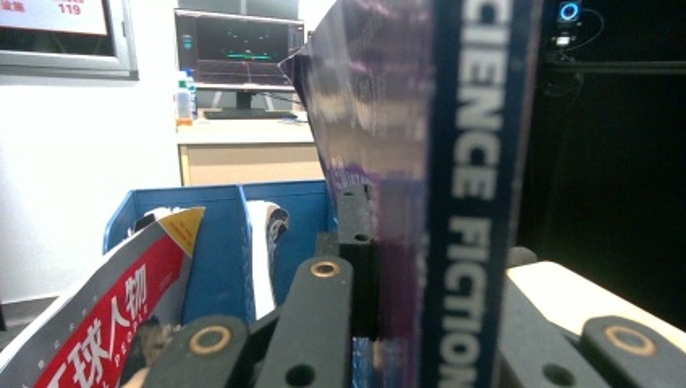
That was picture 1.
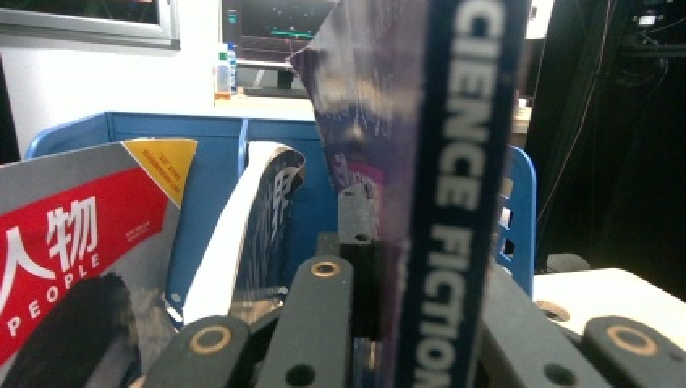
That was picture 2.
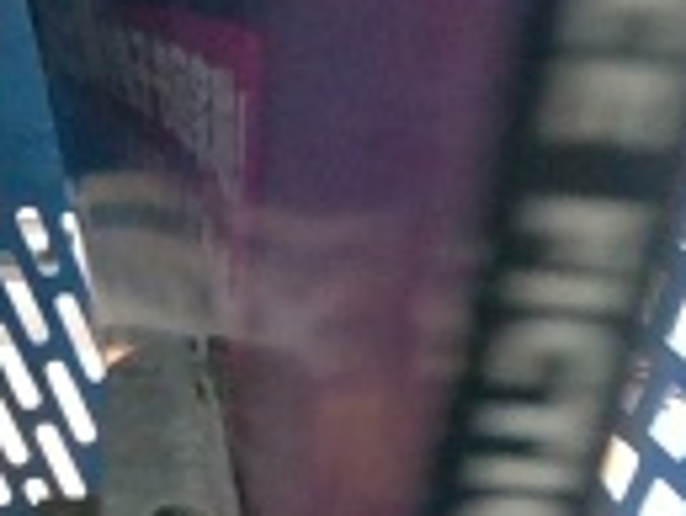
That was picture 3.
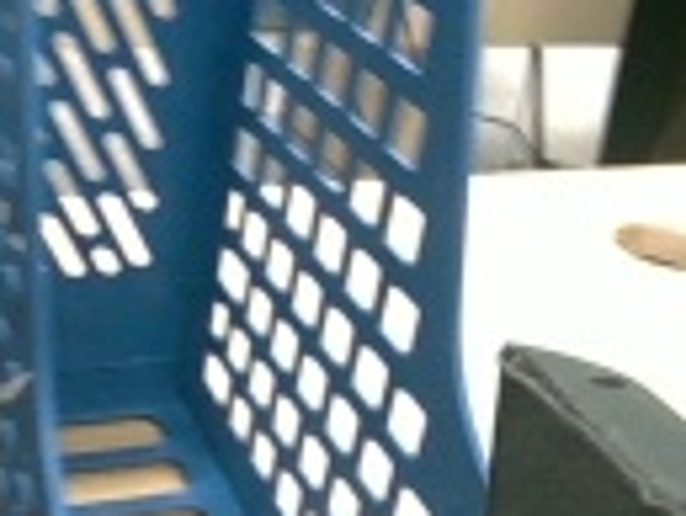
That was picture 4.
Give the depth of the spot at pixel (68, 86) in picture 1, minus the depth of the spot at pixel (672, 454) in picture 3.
910 mm.

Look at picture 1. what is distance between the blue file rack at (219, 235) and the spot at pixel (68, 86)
1234 mm.

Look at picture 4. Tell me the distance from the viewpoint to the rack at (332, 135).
279 mm.

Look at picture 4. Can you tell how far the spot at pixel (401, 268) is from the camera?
246 mm.

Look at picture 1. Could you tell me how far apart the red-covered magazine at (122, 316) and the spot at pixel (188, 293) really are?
121 mm.

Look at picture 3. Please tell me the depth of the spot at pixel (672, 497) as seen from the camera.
255 mm.

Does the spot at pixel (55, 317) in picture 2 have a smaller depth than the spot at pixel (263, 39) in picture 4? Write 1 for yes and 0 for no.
1

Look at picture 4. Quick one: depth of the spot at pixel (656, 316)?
506 mm.

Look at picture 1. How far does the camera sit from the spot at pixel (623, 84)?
1318 mm.

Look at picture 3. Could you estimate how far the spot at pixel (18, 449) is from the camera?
284 mm.

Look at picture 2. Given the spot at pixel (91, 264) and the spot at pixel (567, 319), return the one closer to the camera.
The spot at pixel (91, 264).

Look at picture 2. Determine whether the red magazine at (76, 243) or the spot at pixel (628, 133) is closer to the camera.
The red magazine at (76, 243).

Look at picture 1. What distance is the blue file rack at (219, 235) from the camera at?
307 mm.

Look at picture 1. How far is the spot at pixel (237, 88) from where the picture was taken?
1751 mm.

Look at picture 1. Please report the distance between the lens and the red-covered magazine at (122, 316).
194 mm.

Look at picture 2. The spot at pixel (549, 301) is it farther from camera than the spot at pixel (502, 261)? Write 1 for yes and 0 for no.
1

